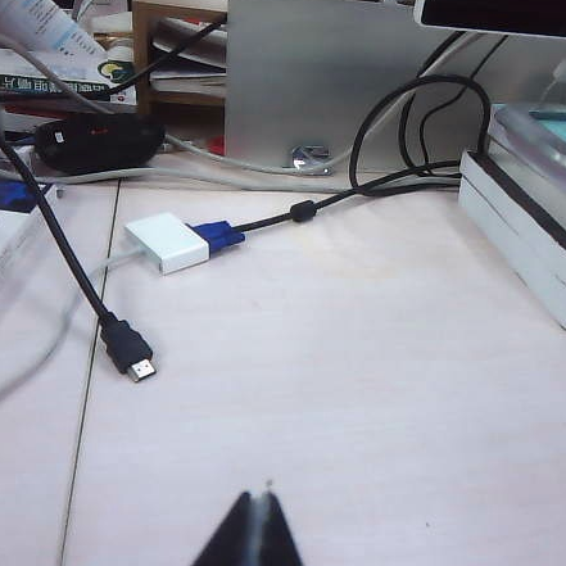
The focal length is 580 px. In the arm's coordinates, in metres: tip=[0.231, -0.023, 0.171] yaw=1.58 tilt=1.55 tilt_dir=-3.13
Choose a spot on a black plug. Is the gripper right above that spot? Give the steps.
Black plug: pixel (130, 351)
Where the gripper would land: below the image
Offset right in the image: about -0.087 m
Offset up in the image: about 0.206 m
Image right, in the arm's axes = (cos(yaw), sin(yaw)) = (cos(1.58), sin(1.58)) = (-0.009, 1.000)
Image up, in the arm's axes = (-sin(yaw), cos(yaw)) = (-1.000, -0.009)
Move = offset right * image right + offset up * image up = -0.087 * (-0.009, 1.000) + 0.206 * (-1.000, -0.009) = (-0.205, -0.089) m
Goal = tip + move = (0.231, -0.023) + (-0.205, -0.089) = (0.026, -0.112) m
Distance to move = sqrt((-0.205)^2 + (-0.089)^2) = 0.223 m
Lined up (within 0.02 m)? 0.223 >= 0.02, so no
